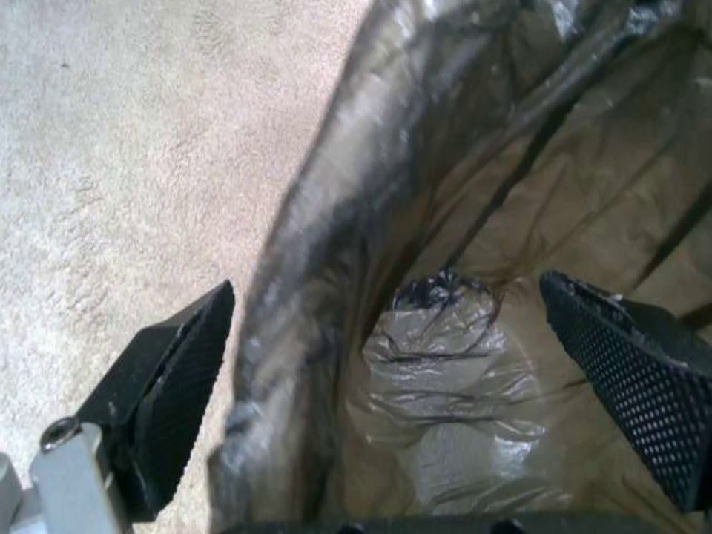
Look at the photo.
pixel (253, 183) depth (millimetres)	359
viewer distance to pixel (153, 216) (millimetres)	342
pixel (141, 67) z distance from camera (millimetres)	373
